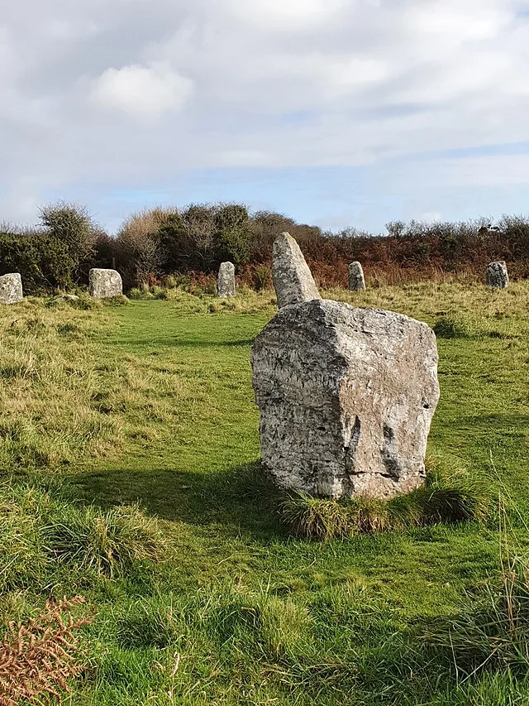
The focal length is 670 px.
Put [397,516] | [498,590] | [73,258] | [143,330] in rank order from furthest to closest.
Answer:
[73,258]
[143,330]
[397,516]
[498,590]

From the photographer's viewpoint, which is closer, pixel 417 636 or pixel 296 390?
pixel 417 636

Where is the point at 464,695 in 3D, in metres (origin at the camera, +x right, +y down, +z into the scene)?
(1.00, 1.71, 3.34)

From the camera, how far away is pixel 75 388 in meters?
10.3

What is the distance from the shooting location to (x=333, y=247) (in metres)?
34.6

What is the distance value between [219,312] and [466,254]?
17.9 meters

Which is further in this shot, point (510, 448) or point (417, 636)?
point (510, 448)

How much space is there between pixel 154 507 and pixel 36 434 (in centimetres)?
255

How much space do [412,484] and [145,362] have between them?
7138 millimetres

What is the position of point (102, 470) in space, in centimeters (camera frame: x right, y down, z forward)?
(-180, 130, 739)

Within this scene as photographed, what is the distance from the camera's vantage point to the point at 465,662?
3779 mm

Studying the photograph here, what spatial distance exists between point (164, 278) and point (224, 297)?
6.71 metres

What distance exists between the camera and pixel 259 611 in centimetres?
425

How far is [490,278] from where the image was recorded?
25.1m

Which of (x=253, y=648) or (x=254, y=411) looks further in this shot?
(x=254, y=411)

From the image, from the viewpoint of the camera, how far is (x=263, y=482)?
6504 mm

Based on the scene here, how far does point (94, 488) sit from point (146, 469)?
30.5 inches

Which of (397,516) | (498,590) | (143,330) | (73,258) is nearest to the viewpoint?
(498,590)

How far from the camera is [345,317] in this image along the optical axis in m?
6.11

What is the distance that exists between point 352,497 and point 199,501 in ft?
4.99

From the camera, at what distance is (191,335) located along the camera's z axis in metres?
16.3

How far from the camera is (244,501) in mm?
6410

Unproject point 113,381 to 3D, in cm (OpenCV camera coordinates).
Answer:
(-246, 47, 1090)
